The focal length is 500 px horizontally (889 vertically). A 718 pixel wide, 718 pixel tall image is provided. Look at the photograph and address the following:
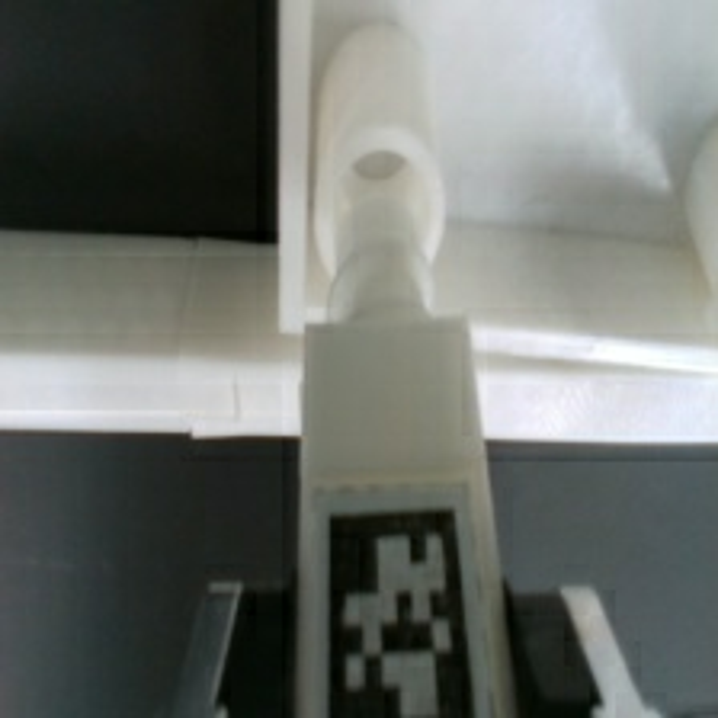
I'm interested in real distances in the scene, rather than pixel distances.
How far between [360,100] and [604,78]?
0.240 ft

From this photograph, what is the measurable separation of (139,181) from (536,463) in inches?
7.02

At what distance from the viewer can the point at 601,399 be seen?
166 mm

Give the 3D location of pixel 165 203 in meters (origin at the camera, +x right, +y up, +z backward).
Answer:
(-0.064, 0.027, -0.164)

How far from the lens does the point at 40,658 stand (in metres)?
0.308

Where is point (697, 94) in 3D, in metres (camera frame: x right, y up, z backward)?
(0.098, 0.043, -0.149)

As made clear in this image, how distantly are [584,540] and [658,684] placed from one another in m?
0.151

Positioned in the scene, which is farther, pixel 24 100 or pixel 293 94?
pixel 24 100

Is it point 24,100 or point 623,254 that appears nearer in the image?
point 24,100

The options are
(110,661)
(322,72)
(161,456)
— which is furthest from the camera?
(110,661)

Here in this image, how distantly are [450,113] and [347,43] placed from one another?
3.3 cm

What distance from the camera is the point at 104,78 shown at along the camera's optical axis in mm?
144

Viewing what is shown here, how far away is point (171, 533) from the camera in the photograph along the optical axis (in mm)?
253

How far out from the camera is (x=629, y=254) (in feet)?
0.555

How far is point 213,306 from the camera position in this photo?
0.528 feet

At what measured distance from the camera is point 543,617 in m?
0.076

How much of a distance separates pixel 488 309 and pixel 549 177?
0.105 ft

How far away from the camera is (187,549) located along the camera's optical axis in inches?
10.23

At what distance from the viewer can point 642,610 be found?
306 mm

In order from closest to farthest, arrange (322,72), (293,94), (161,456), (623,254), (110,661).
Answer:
1. (293,94)
2. (322,72)
3. (623,254)
4. (161,456)
5. (110,661)

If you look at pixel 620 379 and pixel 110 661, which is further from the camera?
pixel 110 661

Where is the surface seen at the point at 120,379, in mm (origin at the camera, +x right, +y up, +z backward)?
(-74, -5, -155)

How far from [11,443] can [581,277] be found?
0.232 metres
